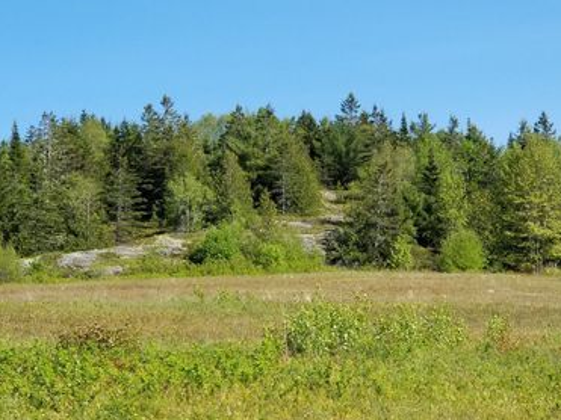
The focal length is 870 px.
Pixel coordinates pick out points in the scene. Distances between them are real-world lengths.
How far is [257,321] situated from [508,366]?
1138 cm

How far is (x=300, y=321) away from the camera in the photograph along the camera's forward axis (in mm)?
18841

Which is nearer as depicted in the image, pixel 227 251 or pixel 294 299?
pixel 294 299

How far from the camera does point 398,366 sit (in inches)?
645

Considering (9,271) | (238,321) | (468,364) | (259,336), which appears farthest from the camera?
(9,271)

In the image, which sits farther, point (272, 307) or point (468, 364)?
point (272, 307)

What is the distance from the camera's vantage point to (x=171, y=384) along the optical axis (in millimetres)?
13926

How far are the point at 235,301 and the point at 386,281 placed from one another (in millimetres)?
17655

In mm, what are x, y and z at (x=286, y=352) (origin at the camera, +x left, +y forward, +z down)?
(-122, 17859, 2930)

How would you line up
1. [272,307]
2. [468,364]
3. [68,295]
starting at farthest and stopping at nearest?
1. [68,295]
2. [272,307]
3. [468,364]

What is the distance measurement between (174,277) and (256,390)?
46913 mm

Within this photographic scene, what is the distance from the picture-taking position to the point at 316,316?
19.2m

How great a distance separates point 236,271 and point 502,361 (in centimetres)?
5075

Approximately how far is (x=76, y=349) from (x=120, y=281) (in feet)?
117

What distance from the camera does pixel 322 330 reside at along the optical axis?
18.5 metres

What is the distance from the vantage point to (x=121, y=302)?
33.7m

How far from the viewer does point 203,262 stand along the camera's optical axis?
245 feet

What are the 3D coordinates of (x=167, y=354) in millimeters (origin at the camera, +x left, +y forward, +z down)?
(2091, 16023, 2663)

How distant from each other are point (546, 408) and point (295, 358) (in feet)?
17.9

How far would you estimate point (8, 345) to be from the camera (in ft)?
59.3

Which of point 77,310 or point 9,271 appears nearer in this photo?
point 77,310

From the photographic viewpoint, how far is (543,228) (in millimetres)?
73797

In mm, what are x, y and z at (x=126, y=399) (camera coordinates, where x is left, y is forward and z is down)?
(2247, 12643, 2765)
